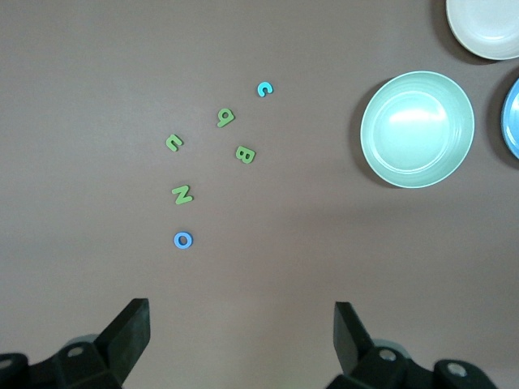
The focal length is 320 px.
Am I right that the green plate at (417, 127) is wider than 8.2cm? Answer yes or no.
yes

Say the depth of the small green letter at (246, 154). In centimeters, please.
56.4

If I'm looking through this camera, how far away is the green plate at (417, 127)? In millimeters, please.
558

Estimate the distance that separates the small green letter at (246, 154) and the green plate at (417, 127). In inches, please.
12.2

